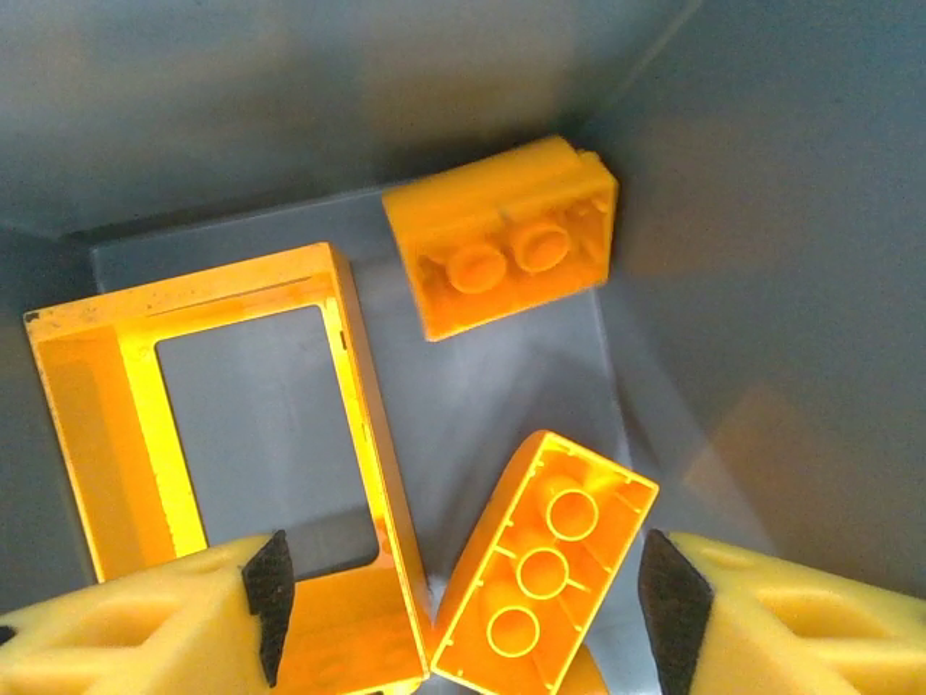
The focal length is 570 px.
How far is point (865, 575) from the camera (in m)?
0.075
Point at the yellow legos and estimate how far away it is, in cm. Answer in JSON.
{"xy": [499, 239], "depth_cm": 12.9}
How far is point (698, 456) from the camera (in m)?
0.115
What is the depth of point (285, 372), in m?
0.149
